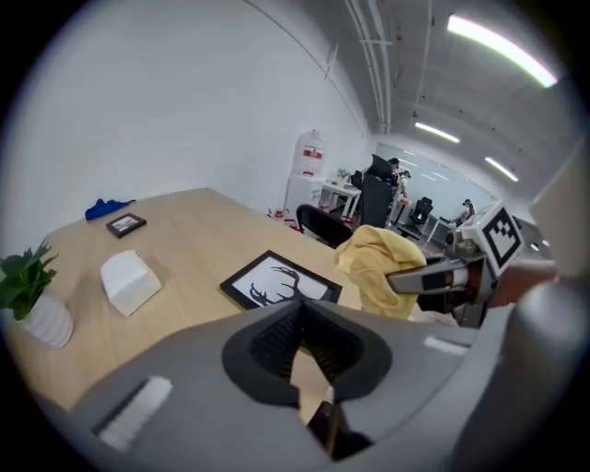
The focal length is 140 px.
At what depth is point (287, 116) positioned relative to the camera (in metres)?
1.030

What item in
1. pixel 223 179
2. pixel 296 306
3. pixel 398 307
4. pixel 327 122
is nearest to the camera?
pixel 296 306

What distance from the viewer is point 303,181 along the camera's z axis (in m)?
1.356

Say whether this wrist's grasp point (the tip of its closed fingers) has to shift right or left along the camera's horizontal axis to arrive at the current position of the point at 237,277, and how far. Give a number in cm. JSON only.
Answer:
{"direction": "left", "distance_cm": 12.4}

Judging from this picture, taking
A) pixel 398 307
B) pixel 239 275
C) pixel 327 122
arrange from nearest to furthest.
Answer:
pixel 398 307
pixel 239 275
pixel 327 122

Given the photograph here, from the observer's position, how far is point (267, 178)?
3.950 ft

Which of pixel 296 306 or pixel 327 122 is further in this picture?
pixel 327 122

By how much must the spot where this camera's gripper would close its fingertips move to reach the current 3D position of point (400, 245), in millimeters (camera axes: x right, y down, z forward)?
(119, -41, 35)

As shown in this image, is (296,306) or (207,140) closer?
(296,306)

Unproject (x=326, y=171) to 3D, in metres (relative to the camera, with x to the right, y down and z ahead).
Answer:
(0.502, -1.046, 2.098)

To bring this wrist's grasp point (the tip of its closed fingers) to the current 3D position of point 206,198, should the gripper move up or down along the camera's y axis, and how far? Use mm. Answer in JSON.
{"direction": "up", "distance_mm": 241}

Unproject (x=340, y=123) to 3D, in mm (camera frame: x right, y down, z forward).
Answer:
(725, -1820, 1824)

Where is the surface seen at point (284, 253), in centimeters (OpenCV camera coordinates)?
(-3.1, 4.7, 37.2)

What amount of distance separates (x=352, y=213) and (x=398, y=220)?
2292 millimetres

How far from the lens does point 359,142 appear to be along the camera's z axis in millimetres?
2917

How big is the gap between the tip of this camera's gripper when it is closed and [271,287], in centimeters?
16.6

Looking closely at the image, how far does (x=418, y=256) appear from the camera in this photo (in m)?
0.137

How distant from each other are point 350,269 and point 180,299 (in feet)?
0.949

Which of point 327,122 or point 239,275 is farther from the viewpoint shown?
point 327,122

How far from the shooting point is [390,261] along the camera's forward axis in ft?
0.509

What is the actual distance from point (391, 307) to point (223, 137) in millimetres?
1099

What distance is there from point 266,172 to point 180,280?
1.147m

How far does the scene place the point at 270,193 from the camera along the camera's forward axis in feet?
4.309

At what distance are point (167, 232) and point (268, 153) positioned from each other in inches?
40.77

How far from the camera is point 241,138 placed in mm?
827

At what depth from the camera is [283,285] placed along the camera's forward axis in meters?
0.268

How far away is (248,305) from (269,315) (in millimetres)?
158
